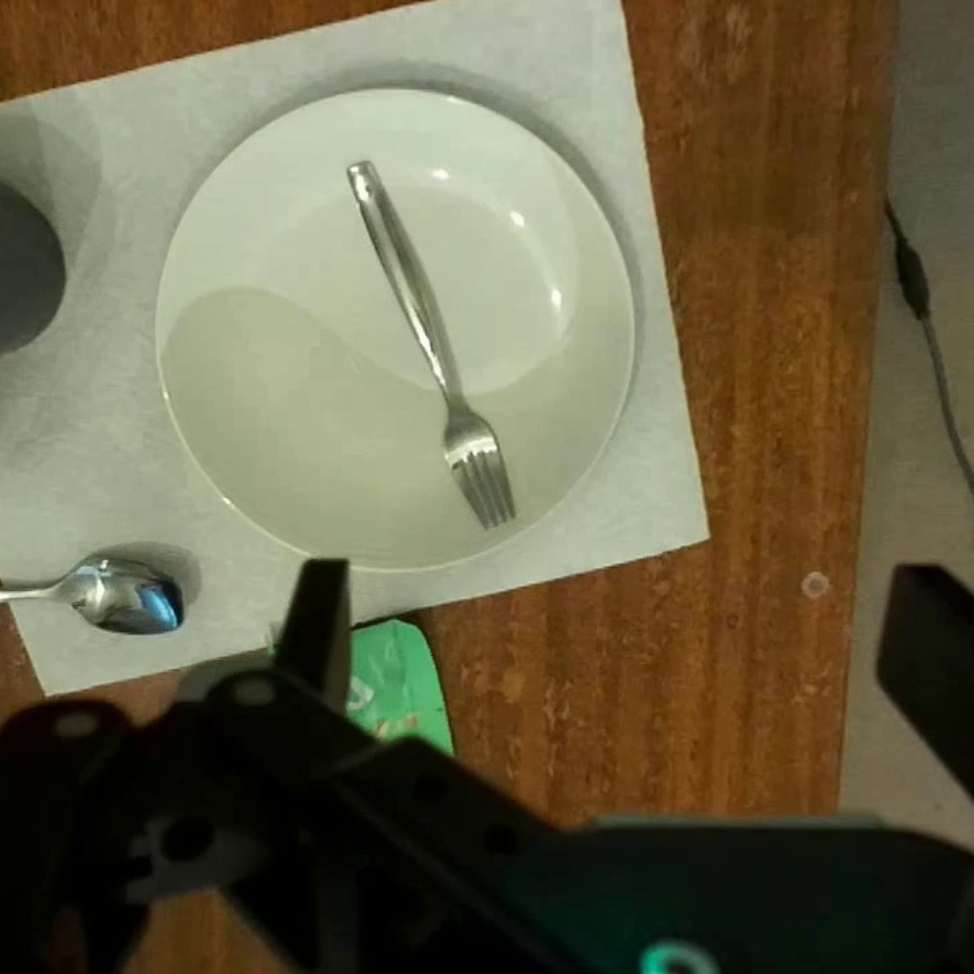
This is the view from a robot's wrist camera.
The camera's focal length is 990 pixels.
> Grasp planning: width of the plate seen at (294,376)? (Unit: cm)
around 22.2 centimetres
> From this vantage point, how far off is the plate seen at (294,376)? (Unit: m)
around 0.476 metres
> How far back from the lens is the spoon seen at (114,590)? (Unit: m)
around 0.475 metres
